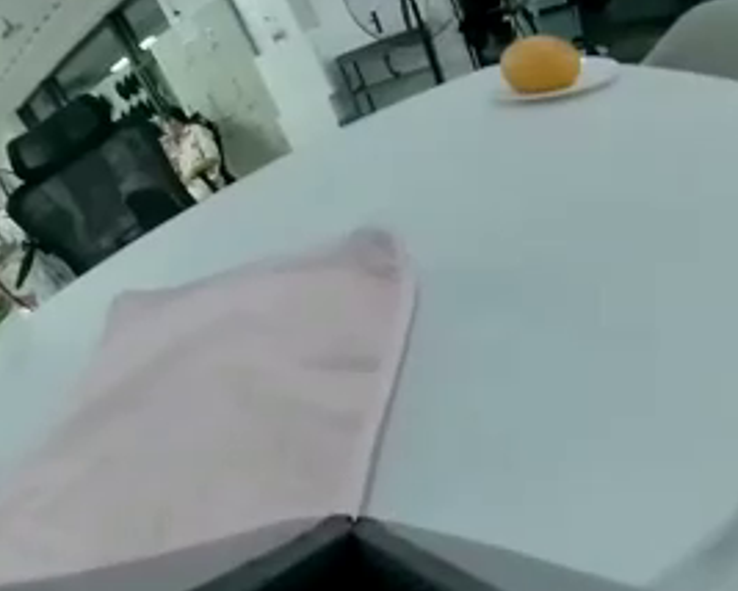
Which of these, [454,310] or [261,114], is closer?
[454,310]

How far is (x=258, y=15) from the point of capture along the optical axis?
2.838 m

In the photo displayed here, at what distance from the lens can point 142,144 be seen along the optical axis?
1.200m

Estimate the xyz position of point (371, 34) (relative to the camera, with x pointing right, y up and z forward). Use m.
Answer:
(0.035, 2.010, 2.938)

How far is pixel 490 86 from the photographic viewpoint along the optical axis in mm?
538

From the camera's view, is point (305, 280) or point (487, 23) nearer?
point (305, 280)

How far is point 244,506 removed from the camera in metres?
0.163

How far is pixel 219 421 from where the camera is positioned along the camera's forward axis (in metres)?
0.215

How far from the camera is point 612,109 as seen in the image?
0.345 m

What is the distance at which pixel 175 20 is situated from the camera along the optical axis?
3.179 meters

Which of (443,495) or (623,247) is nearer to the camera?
(443,495)

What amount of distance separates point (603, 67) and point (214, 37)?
3.472 m

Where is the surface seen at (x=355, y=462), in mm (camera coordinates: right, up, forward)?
(-5, -69, 163)

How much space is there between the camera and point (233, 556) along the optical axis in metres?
0.145

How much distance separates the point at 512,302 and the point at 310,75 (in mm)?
3263

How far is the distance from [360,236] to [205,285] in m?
0.144

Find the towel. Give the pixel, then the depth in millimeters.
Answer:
(205, 385), 245 millimeters

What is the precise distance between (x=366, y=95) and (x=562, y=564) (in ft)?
11.867
